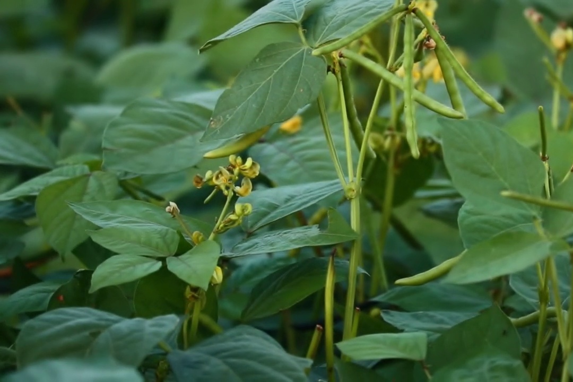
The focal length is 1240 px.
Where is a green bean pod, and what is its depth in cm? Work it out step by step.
Pixel: (409, 86)
Opposite edges: (407, 14), (413, 157)
Span in the image = sqrt((413 - 407)^2 + (157 - 14)^2) = 143 px
Physical span: about 9.0 cm
Distance = focal length * physical span / span in the image = 1240 * 9.0 / 143 = 78.0 cm
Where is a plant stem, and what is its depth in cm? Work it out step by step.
Pixel: (331, 140)
Opposite edges: (318, 94), (345, 189)
Span in the image = sqrt((345 - 318)^2 + (189 - 94)^2) = 99 px
Physical span: about 6.6 cm
Distance = focal length * physical span / span in the image = 1240 * 6.6 / 99 = 82.7 cm
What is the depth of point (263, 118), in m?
0.79
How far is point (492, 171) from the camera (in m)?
0.74
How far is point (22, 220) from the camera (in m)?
0.95
